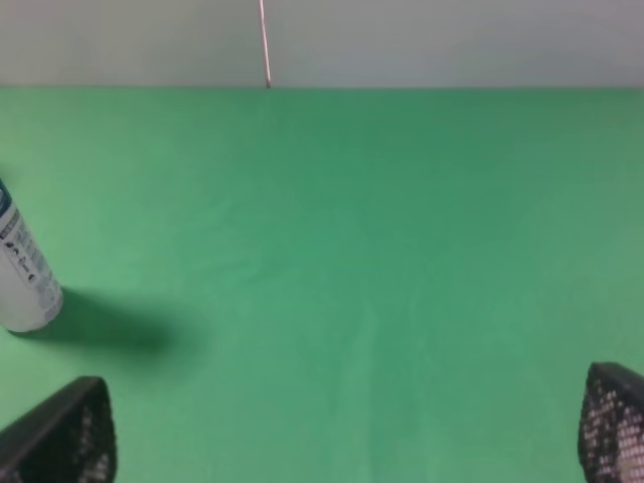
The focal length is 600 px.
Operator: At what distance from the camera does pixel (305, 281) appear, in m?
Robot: 0.477 meters
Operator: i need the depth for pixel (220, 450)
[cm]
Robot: 37.7 centimeters
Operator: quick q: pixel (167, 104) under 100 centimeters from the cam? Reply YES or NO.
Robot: YES
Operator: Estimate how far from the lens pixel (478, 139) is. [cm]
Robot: 61.2 centimeters
